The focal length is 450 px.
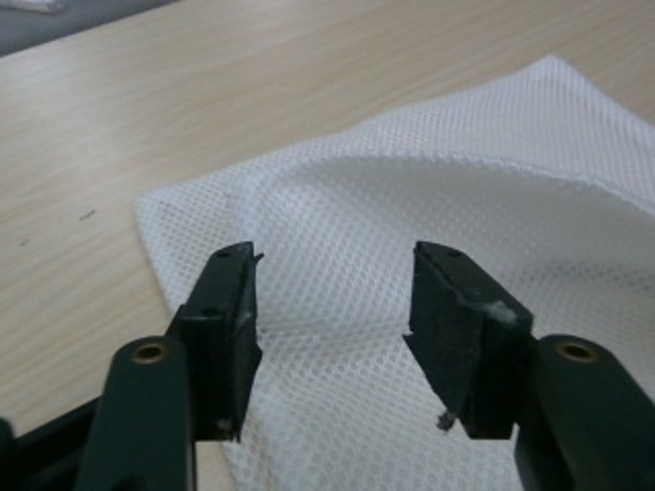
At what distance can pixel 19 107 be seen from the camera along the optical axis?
0.937 ft

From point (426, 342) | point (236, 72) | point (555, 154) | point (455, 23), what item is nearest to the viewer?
point (426, 342)

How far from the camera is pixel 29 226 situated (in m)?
0.224

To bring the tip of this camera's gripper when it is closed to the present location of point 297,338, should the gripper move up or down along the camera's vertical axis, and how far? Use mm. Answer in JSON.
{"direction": "down", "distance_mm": 32}

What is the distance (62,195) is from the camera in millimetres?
238

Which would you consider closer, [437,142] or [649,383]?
[649,383]

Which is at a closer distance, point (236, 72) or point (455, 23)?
point (236, 72)

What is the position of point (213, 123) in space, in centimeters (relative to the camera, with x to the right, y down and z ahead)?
(-7.3, -7.8, 28.1)

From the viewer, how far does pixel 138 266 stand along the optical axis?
212 mm

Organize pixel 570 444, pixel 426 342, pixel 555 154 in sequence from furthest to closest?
pixel 555 154, pixel 426 342, pixel 570 444

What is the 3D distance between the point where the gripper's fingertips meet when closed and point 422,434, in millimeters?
92

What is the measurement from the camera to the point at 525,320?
7.4 cm

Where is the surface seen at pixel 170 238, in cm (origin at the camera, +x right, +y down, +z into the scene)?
(-8.0, -0.4, 22.0)

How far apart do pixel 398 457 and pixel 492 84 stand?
25.9 centimetres

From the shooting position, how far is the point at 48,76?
30.9cm

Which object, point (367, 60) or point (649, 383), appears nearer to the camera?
point (649, 383)

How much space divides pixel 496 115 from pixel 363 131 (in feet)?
0.292

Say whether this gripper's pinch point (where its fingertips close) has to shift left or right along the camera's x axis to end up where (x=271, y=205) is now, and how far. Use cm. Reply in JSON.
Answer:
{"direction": "left", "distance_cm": 3.1}

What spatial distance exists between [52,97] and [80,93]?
0.064ft

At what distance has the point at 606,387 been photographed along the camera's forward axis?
2.47 inches

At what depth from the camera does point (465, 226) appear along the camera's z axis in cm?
21.9

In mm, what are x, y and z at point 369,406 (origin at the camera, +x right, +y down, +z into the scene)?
(16, 63, 175)

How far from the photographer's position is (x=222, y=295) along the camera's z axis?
3.09 inches

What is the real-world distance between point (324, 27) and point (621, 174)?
9.43 inches

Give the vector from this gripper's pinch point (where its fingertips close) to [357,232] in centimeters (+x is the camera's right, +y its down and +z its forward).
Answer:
(1.2, -1.4, 10.1)

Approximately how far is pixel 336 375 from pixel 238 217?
9.4 centimetres

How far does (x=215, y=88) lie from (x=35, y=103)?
0.123m
